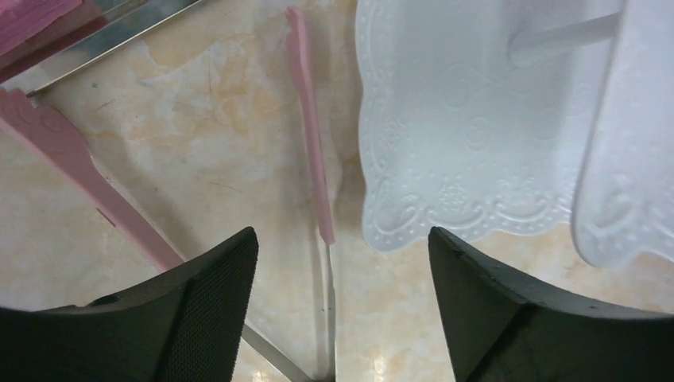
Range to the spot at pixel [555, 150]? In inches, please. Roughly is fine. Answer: Estimated at 10in.
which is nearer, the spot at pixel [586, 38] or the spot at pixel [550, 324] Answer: That would be the spot at pixel [550, 324].
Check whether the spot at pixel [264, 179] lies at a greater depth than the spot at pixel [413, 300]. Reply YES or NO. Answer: NO
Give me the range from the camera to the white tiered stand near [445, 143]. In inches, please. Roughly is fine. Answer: Approximately 9in.
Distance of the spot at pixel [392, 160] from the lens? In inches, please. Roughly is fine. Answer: 9in.
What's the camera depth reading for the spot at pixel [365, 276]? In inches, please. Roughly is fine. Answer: 9in.
